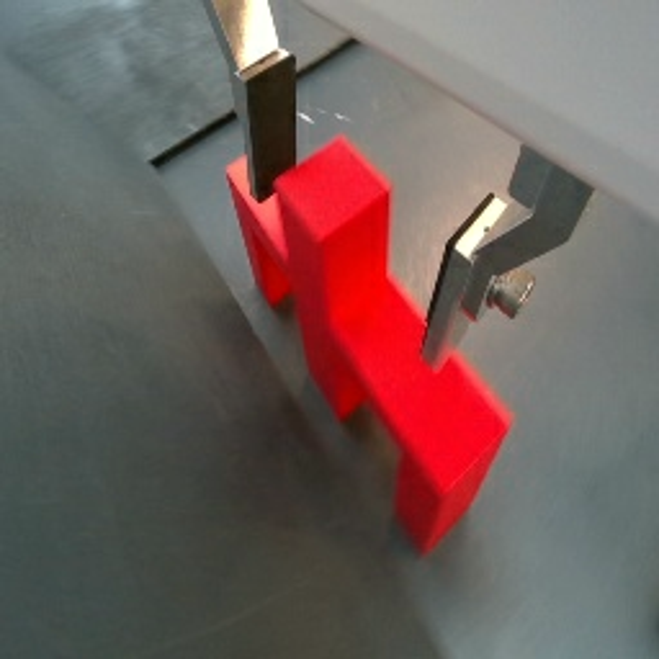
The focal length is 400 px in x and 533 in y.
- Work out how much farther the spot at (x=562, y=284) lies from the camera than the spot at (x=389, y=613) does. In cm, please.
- 9 cm
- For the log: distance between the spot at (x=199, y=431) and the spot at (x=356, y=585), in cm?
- 7 cm
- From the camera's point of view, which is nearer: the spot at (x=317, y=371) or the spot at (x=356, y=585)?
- the spot at (x=356, y=585)
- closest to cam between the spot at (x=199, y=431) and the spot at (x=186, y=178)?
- the spot at (x=199, y=431)
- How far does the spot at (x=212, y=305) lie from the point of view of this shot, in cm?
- 22 cm
